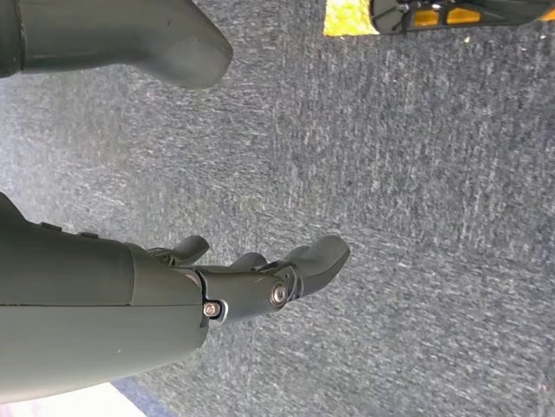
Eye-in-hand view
Between point (365, 395) and point (504, 209), the more distant from the lens is point (365, 395).
The distance from the camera to point (358, 222) is 53.8 cm.
As the crow flies, point (197, 179) to point (397, 257) is 39.7 cm.
Subtracting the depth of point (397, 257) from that of point (197, 179) gives 20.6 cm.
Between point (415, 31) and point (94, 220), the greater distance from the camera belongs to point (94, 220).
The segment joining point (415, 31) and point (358, 222) has a length of 24.8 cm.
